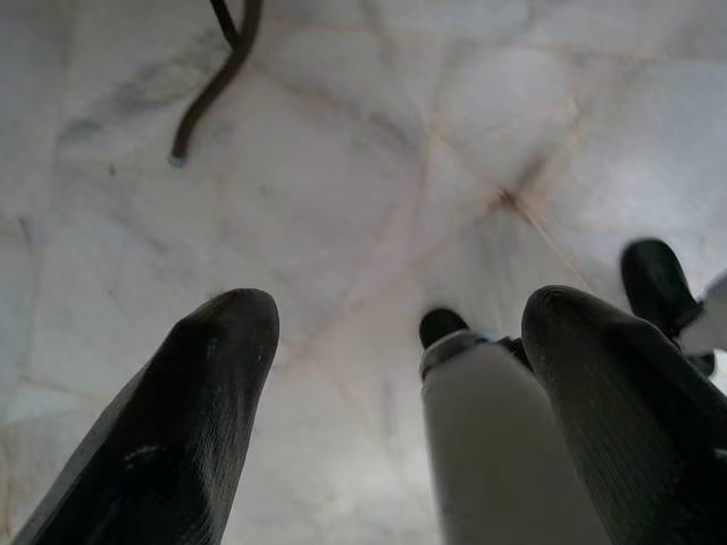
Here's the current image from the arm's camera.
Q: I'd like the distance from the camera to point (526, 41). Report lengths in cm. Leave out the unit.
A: 63.9
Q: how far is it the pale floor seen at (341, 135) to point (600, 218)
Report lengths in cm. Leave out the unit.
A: 38.0
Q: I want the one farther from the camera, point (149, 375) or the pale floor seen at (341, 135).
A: pale floor seen at (341, 135)
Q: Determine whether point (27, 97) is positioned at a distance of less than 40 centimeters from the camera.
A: no
